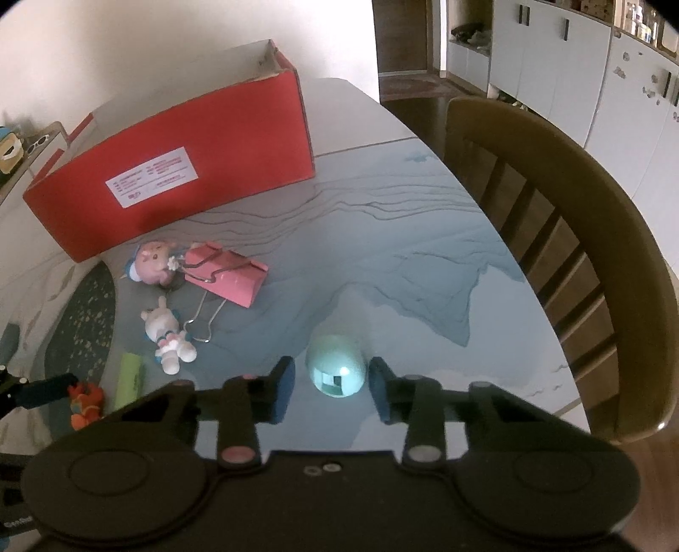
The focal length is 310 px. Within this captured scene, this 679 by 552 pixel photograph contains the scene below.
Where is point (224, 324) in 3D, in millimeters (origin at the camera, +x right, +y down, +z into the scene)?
(-71, 23, 203)

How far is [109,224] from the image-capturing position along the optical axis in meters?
0.249

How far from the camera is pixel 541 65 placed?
1.253 meters

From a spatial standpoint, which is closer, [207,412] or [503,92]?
[207,412]

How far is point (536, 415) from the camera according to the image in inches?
2.59

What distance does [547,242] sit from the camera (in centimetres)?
32.0

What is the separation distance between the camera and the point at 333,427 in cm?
15.7

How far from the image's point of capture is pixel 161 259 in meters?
0.210

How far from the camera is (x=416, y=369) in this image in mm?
170

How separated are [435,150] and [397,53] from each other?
1.470 metres

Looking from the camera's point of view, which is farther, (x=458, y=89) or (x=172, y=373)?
(x=458, y=89)

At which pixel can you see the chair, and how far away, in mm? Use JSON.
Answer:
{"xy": [594, 263], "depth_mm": 230}

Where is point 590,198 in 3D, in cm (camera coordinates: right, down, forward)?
(25.5, -8.9, 22.4)

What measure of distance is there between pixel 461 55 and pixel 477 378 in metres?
2.908

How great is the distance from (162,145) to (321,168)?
0.494 ft

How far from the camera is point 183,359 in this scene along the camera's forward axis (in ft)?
0.590

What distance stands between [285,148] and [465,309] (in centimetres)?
19.0
